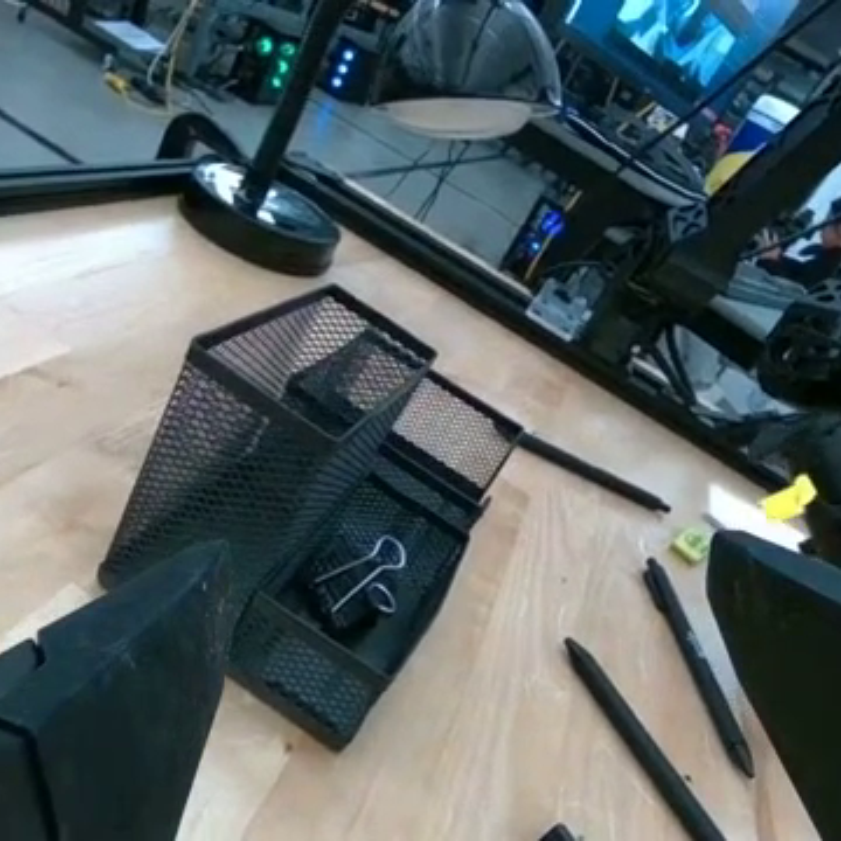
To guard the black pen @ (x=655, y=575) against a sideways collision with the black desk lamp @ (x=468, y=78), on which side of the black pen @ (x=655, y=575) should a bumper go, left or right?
left
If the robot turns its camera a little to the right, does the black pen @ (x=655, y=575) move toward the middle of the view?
yes
